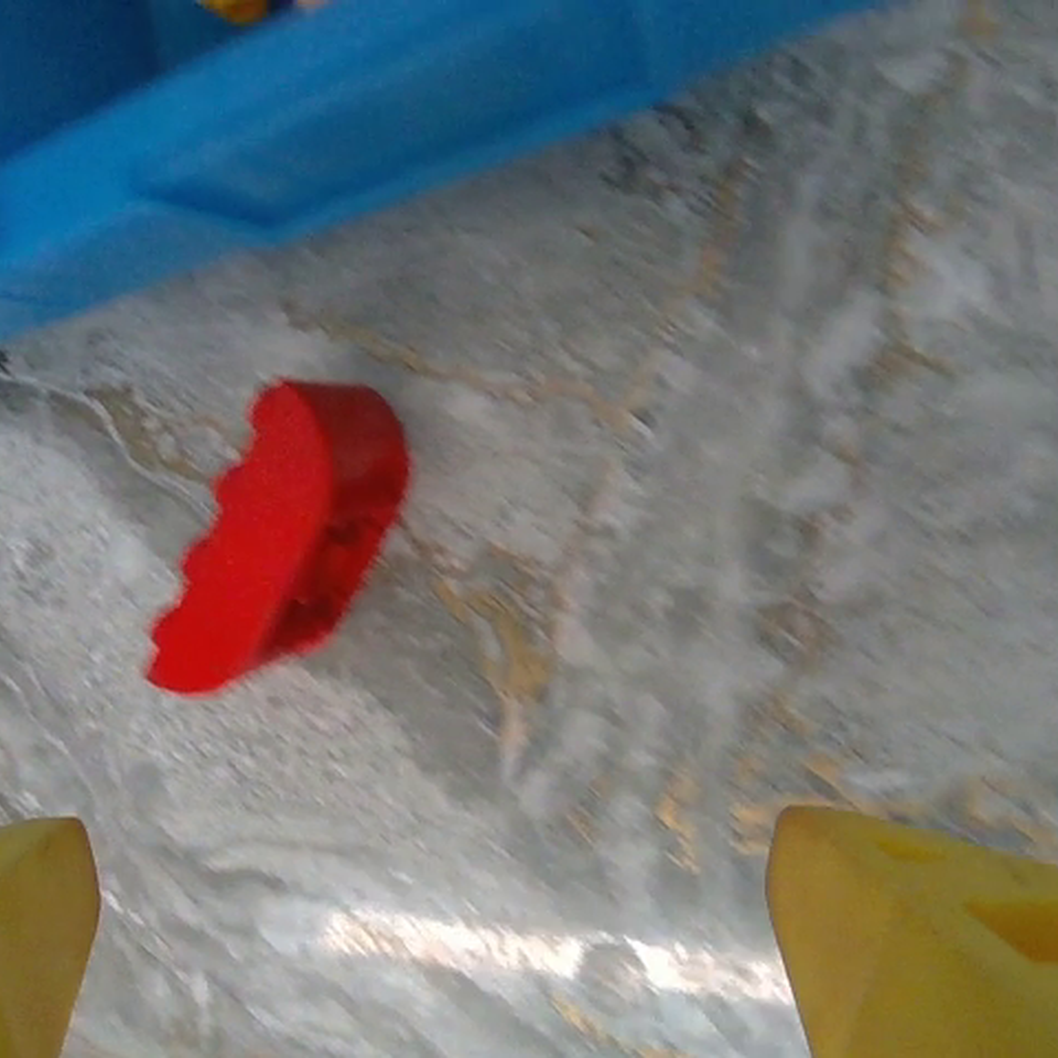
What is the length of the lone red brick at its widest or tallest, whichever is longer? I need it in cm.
6.1 cm

